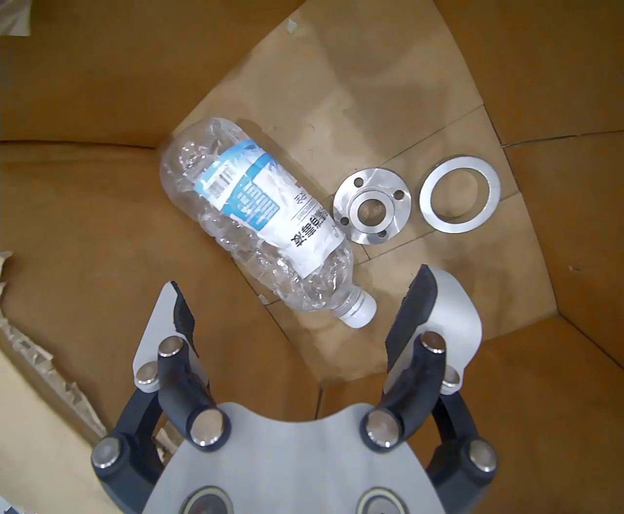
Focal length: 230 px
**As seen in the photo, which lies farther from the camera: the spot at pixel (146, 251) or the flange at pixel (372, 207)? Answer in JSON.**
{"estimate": "flange at pixel (372, 207)"}

